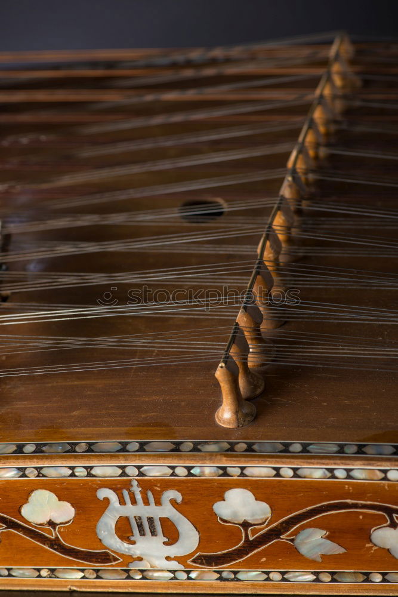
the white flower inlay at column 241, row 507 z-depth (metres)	0.63
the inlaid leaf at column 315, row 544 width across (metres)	0.02
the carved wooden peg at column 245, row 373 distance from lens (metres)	0.63
